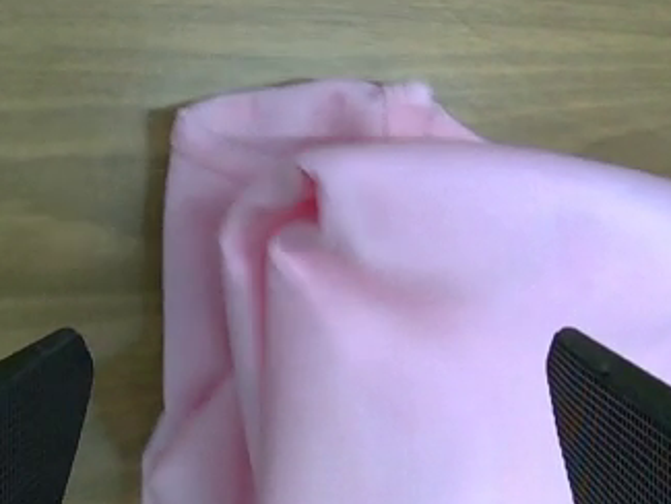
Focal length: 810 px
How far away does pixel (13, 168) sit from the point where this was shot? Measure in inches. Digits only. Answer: 7.8
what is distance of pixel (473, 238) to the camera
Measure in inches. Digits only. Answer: 8.1
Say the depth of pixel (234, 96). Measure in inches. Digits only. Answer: 8.5
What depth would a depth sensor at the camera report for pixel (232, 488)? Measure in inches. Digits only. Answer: 7.9
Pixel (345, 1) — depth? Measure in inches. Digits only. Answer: 9.0
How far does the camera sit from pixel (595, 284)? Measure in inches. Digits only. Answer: 8.9
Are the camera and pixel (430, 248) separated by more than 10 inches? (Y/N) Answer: N
